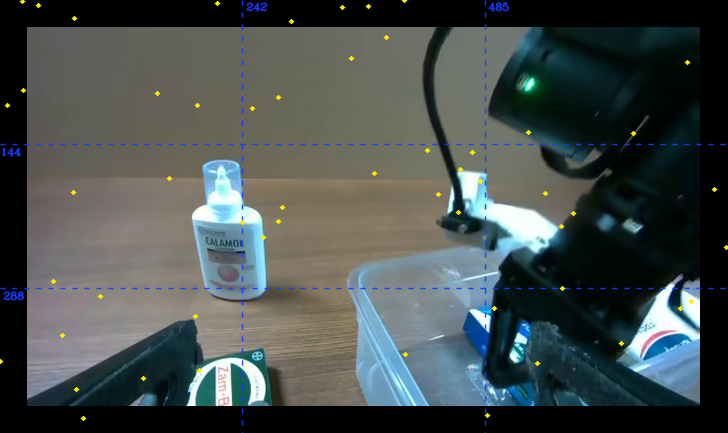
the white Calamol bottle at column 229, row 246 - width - 6.1 cm.
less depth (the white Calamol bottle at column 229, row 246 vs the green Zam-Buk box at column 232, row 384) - The green Zam-Buk box.
